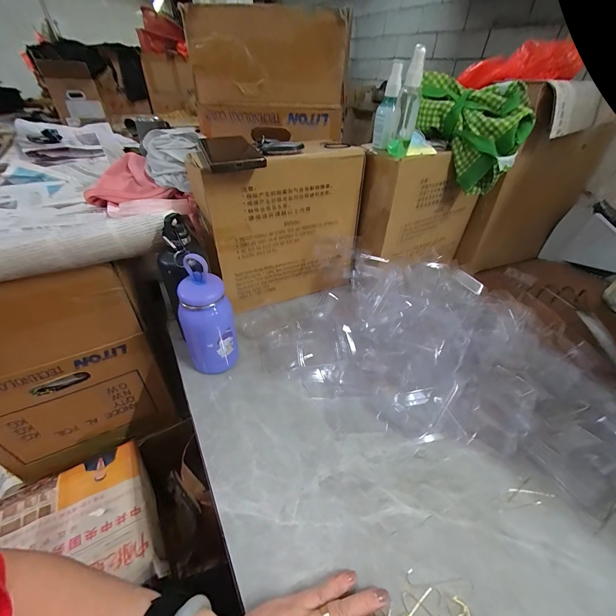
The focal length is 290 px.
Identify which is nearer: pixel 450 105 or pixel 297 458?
pixel 297 458

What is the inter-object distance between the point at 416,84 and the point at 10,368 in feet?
2.55

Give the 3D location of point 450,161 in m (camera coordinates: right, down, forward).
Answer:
(0.258, -0.265, 0.529)

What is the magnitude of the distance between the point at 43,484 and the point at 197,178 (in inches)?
26.40

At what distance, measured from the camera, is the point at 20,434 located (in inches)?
21.70

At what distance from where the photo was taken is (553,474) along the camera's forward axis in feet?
1.19

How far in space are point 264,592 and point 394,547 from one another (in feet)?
0.44

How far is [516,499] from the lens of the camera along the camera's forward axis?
34.3cm

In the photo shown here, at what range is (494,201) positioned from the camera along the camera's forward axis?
2.109ft

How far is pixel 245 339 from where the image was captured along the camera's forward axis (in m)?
0.53

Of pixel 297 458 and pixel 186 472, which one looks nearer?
pixel 297 458

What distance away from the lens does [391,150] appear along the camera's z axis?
49.1 centimetres

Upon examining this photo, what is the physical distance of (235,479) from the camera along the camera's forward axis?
35.1 cm

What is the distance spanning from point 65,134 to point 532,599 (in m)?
1.70

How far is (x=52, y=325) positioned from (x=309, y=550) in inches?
19.67

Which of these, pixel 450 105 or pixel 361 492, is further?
pixel 450 105

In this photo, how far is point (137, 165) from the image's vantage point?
0.58 m

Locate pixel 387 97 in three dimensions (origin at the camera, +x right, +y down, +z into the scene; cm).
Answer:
(13.0, -34.6, 47.9)

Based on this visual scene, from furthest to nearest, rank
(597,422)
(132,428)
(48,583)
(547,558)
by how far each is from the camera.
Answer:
(132,428) > (597,422) > (547,558) > (48,583)

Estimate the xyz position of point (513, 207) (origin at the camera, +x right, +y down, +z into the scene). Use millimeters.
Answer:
(468, -229, 665)

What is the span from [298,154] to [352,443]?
445 mm

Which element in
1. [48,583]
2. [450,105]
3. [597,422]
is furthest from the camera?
[450,105]

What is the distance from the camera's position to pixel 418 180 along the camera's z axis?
51.5 cm
